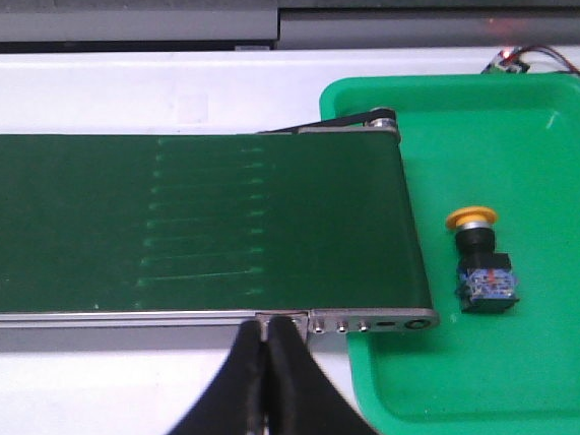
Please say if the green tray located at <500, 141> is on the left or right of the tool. right
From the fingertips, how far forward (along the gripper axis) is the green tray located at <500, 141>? 0.373 metres
